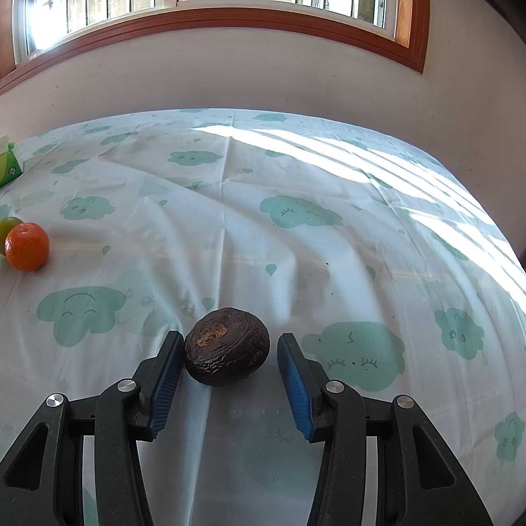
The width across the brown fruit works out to 4cm.
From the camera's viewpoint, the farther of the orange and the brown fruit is the orange.
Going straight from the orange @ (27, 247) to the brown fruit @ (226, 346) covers 16cm.
